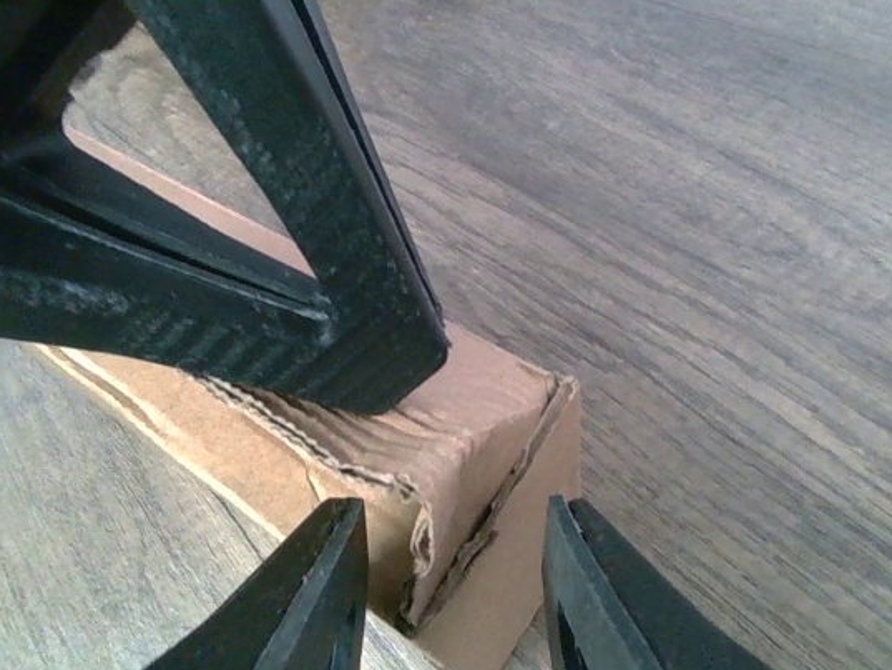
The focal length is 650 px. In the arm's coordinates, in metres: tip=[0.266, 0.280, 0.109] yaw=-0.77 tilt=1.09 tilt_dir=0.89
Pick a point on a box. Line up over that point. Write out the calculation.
Box: at (455, 472)
Going straight down, the gripper lands at: (457, 541)
Offset right in the image ≈ 0.001 m
Offset up in the image ≈ 0.008 m
Image right, in the arm's axes = (cos(yaw), sin(yaw)) = (cos(-0.77), sin(-0.77)) = (0.718, -0.696)
Image up, in the arm's axes = (-sin(yaw), cos(yaw)) = (0.696, 0.718)
Move = offset right · image right + offset up · image up = 0.001 · (0.718, -0.696) + 0.008 · (0.696, 0.718) = (0.006, 0.005) m
Goal = tip + move = (0.266, 0.280) + (0.006, 0.005) = (0.272, 0.285) m
Length of the move = √(0.006² + 0.005²) = 0.008 m
Lined up before moving (within 0.02 m)? 0.008 < 0.02, so yes
